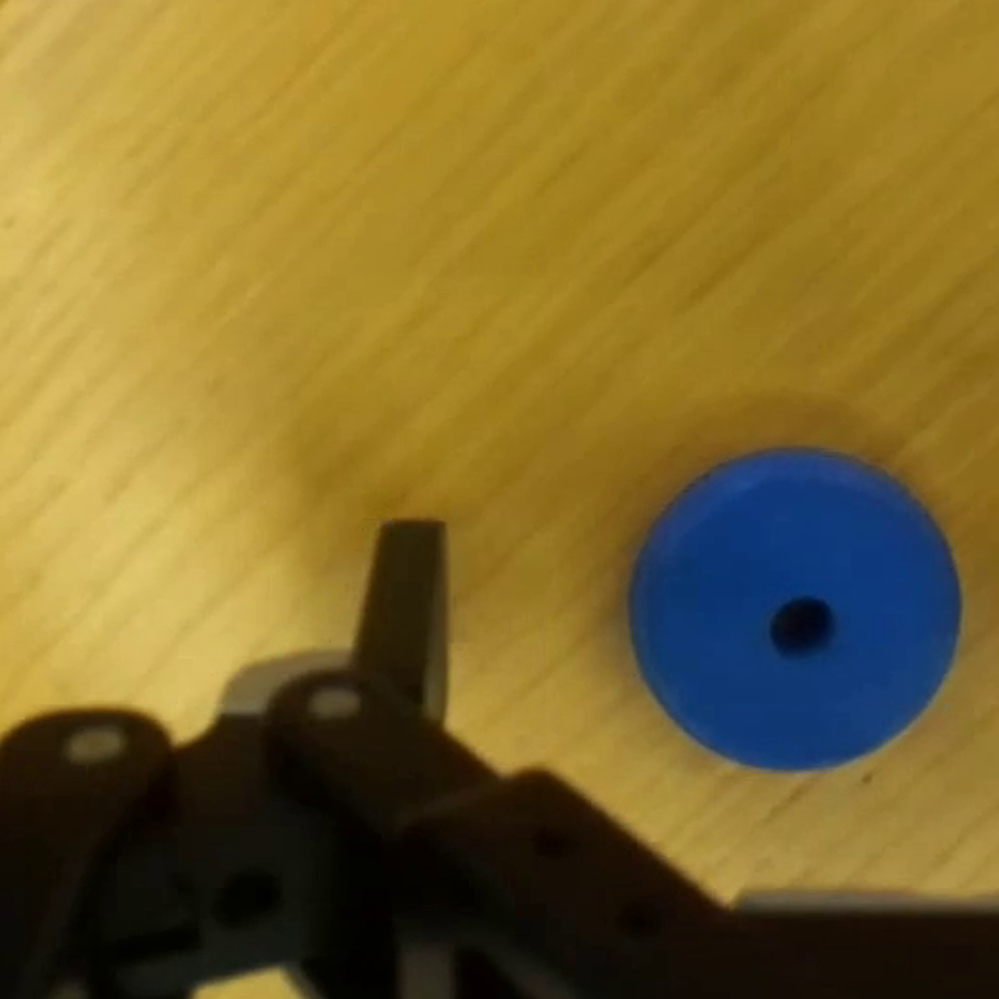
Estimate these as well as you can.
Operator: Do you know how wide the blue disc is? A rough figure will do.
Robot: 4 centimetres
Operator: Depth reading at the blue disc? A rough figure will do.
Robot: 16 centimetres
